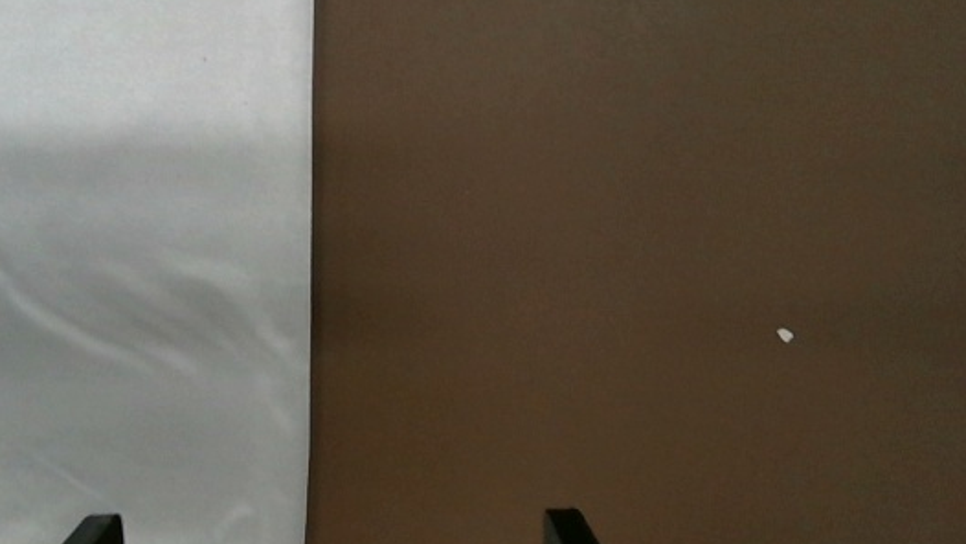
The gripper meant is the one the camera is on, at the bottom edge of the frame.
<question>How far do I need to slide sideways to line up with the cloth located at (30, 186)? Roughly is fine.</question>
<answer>20 cm left, approximately.</answer>
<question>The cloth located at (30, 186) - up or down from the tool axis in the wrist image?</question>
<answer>Up.</answer>
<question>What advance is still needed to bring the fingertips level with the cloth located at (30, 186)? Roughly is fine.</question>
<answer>It's 28 cm.</answer>
